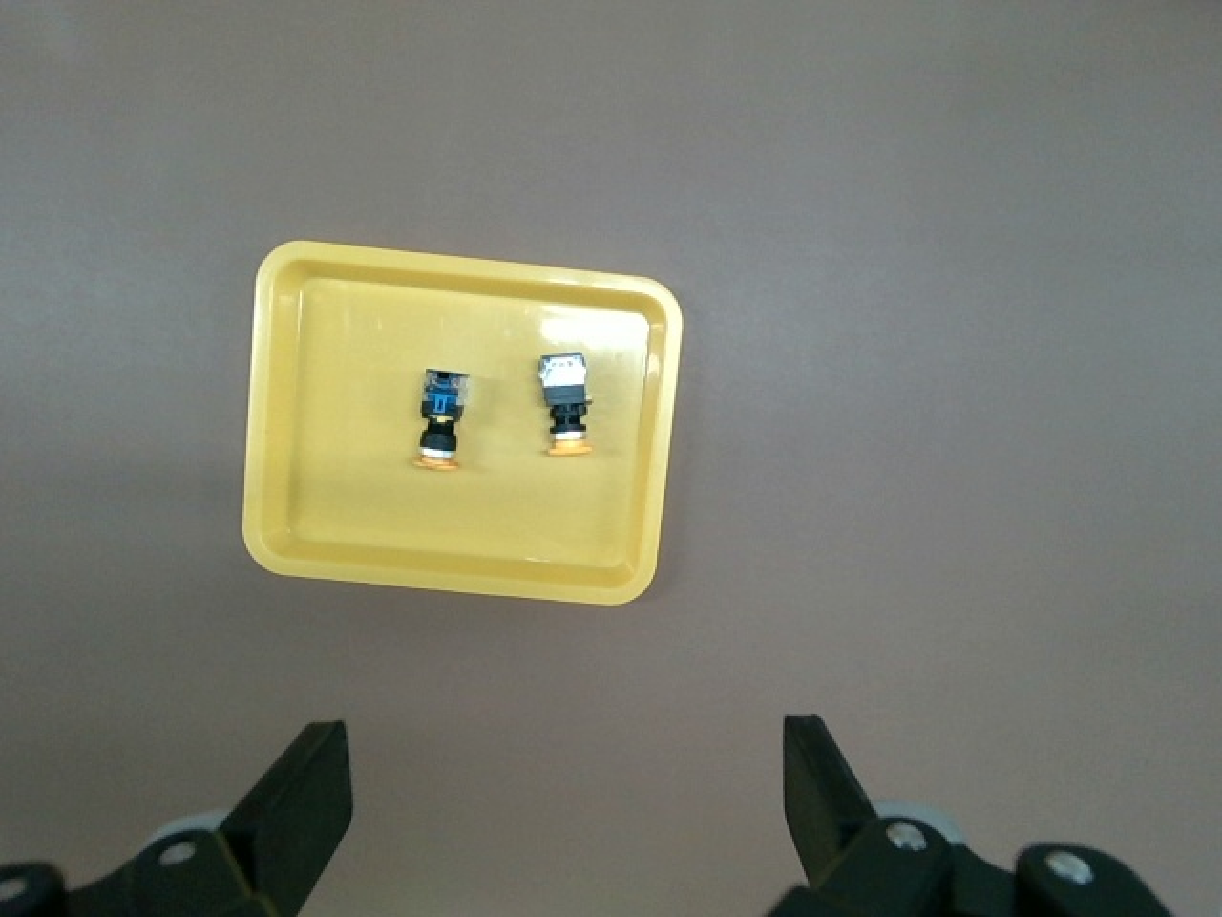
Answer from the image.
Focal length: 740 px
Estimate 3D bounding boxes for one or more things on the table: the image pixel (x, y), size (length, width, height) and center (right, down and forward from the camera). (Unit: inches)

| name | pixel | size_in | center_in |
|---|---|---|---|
| yellow tray | [344, 337] | [12.9, 10.2, 1.0] | [-4.7, -1.0, 23.4] |

